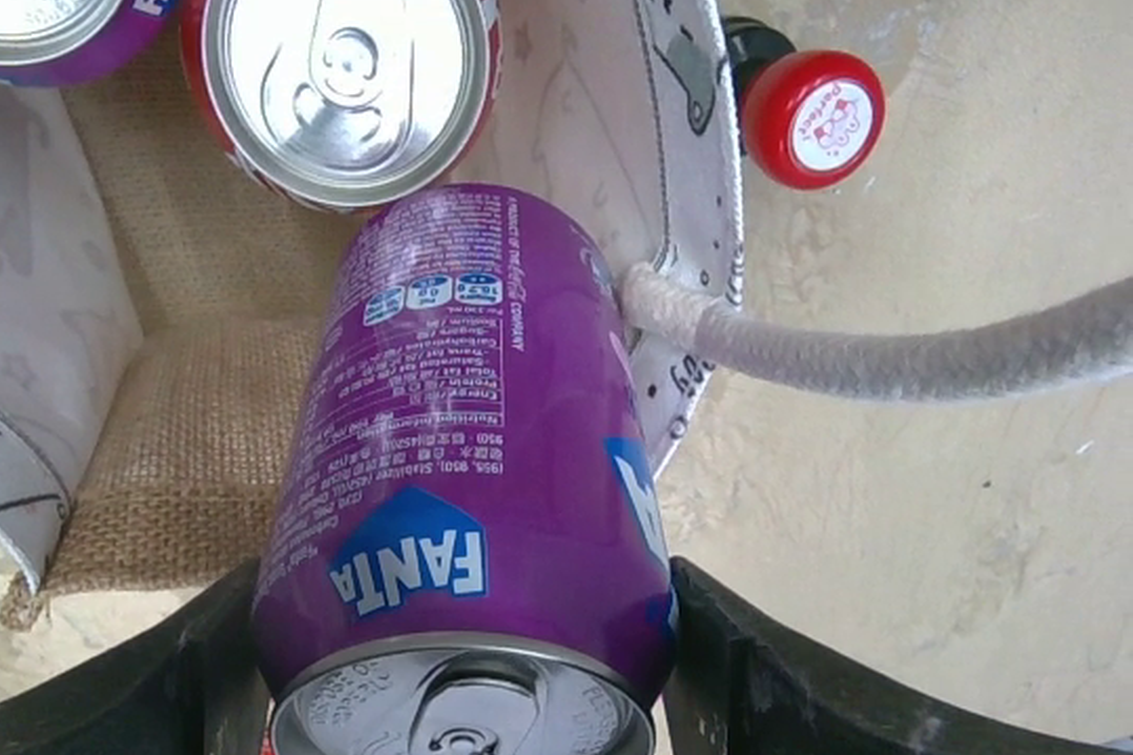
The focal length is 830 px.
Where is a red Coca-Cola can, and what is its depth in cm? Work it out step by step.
Location: (341, 80)
Edge pixels: (192, 89), (497, 89)
Size in the image = 497 - 192 = 305 px
Actual size ~ 5.9 cm
Distance from the camera = focal length * actual size / size in the image = 830 * 5.9 / 305 = 16.1 cm
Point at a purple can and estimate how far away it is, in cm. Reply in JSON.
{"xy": [467, 602], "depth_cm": 10.3}
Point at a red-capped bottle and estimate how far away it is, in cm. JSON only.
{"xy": [812, 104], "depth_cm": 21.7}
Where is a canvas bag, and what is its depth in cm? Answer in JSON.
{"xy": [131, 406], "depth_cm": 21.2}
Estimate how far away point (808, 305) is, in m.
0.337
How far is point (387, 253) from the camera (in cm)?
15.4
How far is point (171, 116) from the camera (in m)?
0.256
